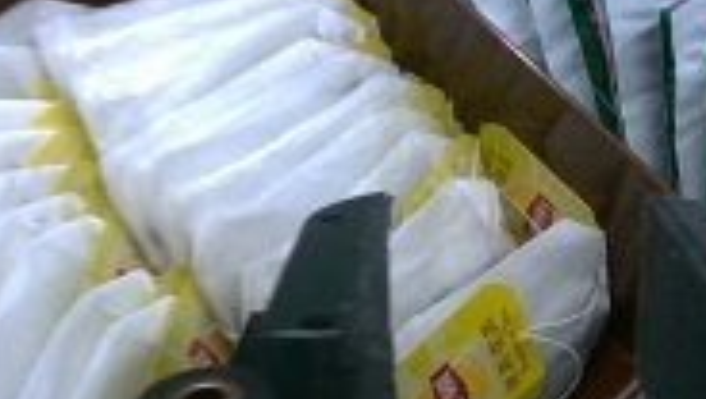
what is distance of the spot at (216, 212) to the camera 145 millimetres
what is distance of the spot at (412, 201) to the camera 151 millimetres
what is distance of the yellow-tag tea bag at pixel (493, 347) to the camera 138 millimetres
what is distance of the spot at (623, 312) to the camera 156 millimetres
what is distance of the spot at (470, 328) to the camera 137 millimetres
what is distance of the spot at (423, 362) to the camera 134 millimetres
